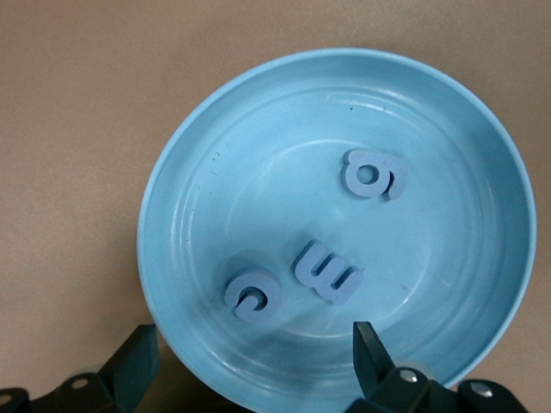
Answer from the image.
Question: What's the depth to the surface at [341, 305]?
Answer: 188 mm

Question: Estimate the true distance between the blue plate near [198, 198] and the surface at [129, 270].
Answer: 64 mm

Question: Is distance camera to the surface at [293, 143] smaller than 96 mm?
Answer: no

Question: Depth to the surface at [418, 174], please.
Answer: 175 mm

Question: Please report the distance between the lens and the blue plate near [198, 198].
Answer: 176 mm

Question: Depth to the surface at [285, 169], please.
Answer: 176 mm

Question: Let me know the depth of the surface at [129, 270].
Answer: 195 mm

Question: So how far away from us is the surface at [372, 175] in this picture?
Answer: 175 mm

